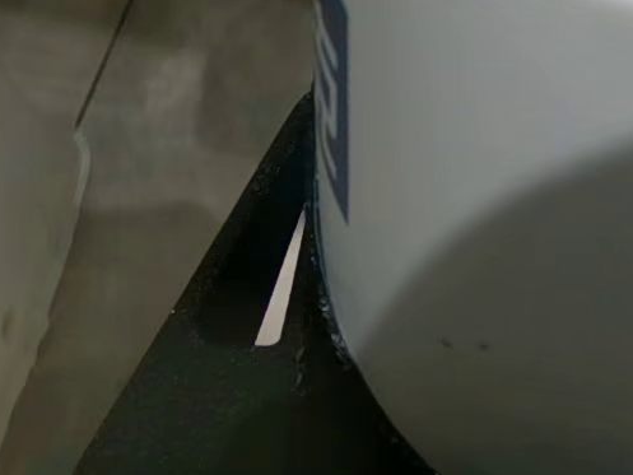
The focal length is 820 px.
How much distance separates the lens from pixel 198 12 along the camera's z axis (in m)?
0.580

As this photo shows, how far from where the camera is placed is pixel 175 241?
50.4 cm

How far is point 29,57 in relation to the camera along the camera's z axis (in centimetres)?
55.0

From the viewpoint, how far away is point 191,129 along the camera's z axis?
0.537 metres

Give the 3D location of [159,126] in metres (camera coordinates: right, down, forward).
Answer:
(-0.098, -0.072, 0.536)

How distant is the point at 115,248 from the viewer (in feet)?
1.638

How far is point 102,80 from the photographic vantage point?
21.57 inches

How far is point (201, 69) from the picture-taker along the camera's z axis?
0.559 meters

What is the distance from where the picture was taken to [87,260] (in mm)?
495

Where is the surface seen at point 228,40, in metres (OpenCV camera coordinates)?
(-0.060, -0.139, 0.573)

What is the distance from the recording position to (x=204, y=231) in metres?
0.509
